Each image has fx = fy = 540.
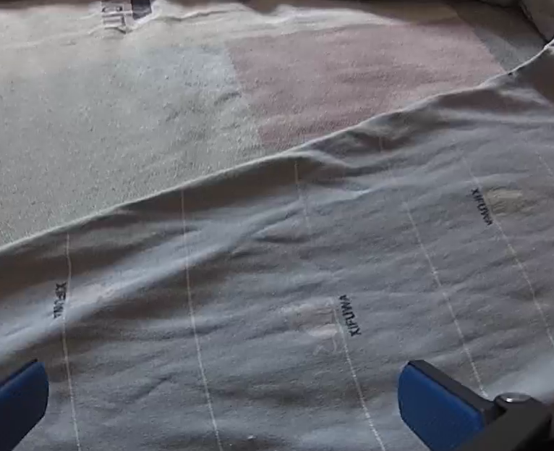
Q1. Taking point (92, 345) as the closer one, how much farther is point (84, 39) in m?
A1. 0.124 m

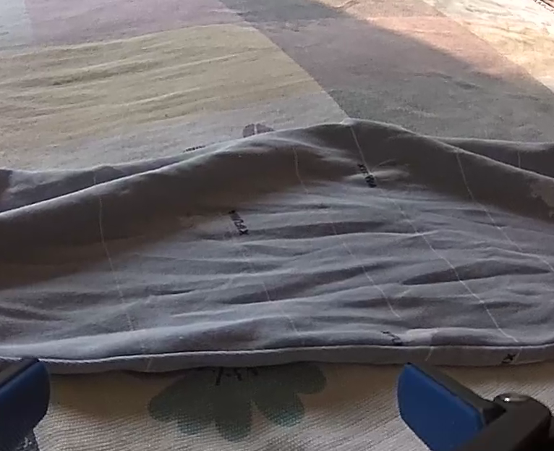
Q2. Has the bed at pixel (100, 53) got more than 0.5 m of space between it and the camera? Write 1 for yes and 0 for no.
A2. 0

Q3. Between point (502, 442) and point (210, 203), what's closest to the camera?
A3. Point (502, 442)

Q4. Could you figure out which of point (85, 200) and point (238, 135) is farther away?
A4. Point (238, 135)

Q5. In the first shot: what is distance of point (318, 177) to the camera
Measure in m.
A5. 0.249 m

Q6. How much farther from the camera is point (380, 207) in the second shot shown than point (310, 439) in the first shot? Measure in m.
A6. 0.086 m

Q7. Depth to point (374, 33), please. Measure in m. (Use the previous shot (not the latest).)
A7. 0.332 m

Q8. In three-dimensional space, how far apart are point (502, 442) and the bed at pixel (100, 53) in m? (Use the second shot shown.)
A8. 0.355 m

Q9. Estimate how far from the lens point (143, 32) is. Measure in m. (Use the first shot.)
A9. 0.326 m

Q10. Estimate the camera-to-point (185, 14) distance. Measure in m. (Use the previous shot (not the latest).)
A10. 0.342 m

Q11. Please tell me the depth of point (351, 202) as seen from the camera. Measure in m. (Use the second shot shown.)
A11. 0.266 m

